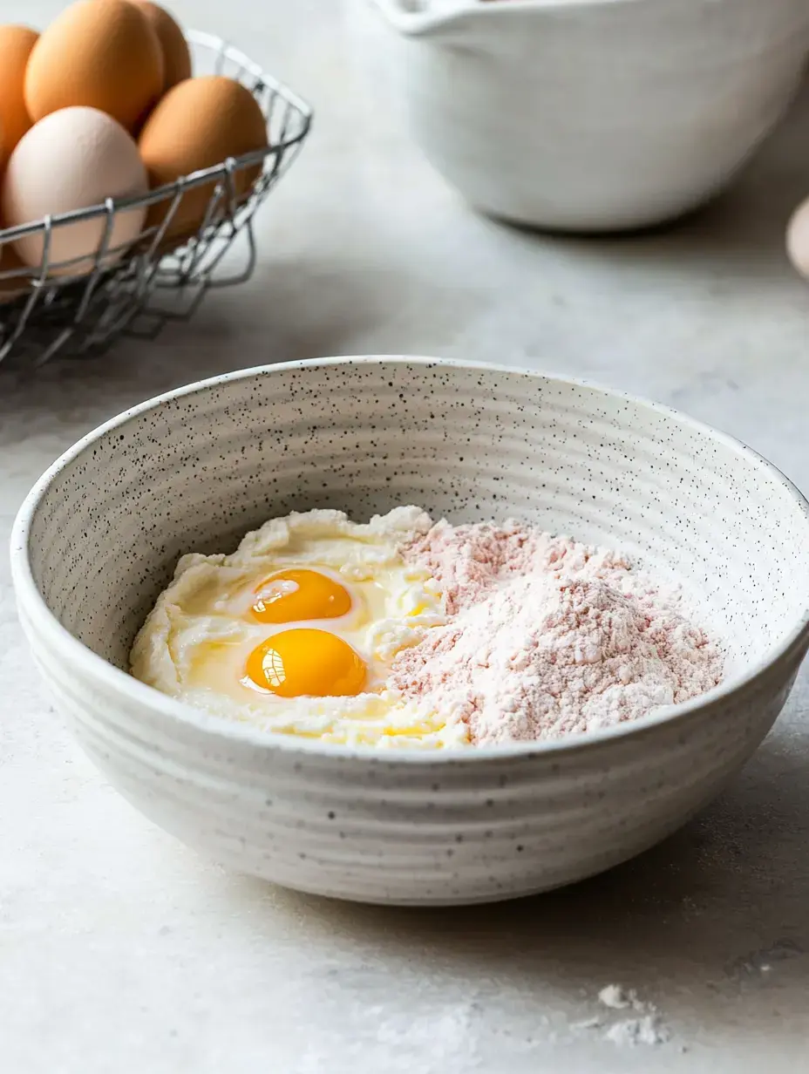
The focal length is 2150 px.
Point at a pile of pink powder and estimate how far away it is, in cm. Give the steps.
Pixel: (547, 638)
Edge pixels: (428, 632), (721, 663)
Apparent size = √((721 − 428)² + (663 − 632)²) = 295 px
Actual size ≈ 8.4 cm
Depth = focal length × actual size ÷ apparent size = 2150 × 8.4 ÷ 295 = 61.2 cm
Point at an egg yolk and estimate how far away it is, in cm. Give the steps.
Pixel: (306, 665)
Edge pixels: (248, 660), (365, 670)
Apparent size = √((365 − 248)² + (670 − 660)²) = 117 px
Actual size ≈ 3.4 cm
Depth = focal length × actual size ÷ apparent size = 2150 × 3.4 ÷ 117 = 62.5 cm
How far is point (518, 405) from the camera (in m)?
0.698
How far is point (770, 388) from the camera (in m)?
0.882
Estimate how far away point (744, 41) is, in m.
0.928
